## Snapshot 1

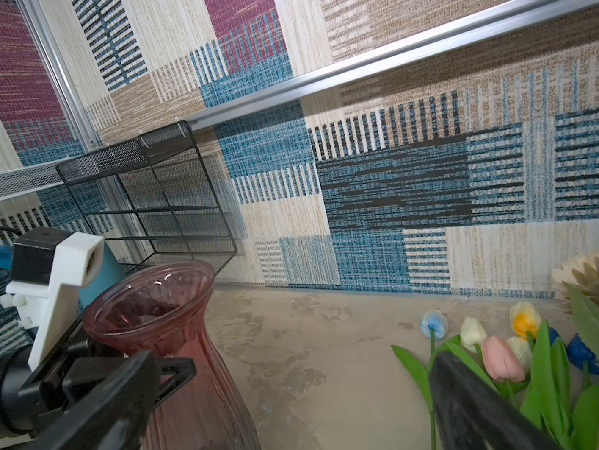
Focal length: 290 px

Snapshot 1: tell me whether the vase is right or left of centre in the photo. left
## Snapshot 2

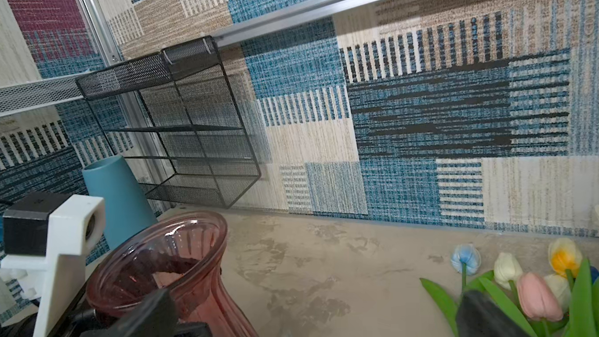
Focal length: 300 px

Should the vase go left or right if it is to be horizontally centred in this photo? right
